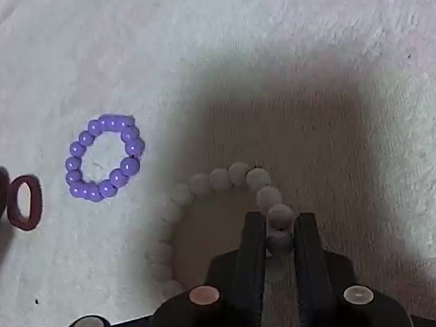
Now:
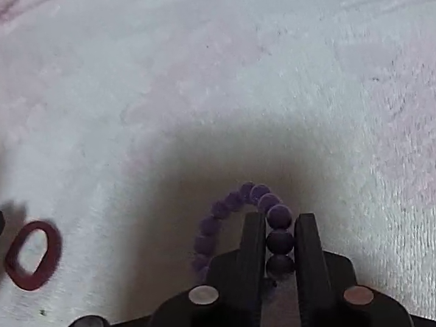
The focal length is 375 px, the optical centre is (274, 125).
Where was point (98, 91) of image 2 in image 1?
[43, 93]
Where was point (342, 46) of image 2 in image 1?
out of view
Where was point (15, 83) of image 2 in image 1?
out of view
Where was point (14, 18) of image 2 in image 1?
out of view
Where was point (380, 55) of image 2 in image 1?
out of view
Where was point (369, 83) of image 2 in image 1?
[253, 1]
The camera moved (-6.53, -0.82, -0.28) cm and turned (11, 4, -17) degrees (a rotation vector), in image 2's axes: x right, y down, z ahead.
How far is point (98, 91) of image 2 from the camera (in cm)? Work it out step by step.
Match in image 1: (43, 93)
Lens distortion: too large to triangulate
Depth ≈ 25.3 cm
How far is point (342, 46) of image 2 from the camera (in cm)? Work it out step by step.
Match in image 1: out of view, so can't triangulate
Depth ≈ 23.2 cm
